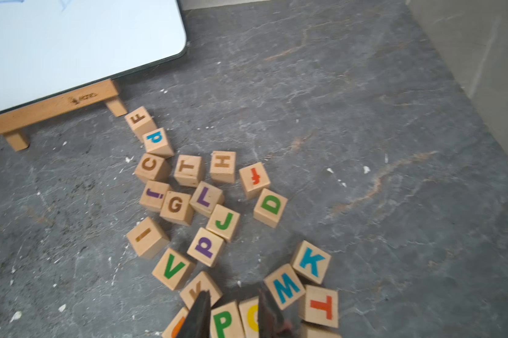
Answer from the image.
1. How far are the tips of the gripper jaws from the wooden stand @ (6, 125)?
About 36.8cm.
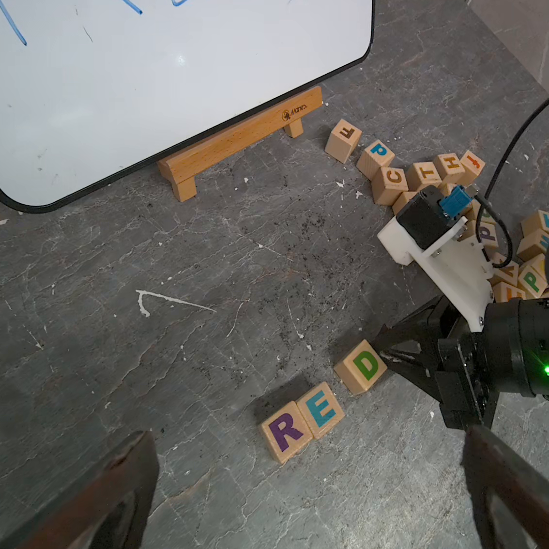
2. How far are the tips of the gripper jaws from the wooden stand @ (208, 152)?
About 26.5cm.
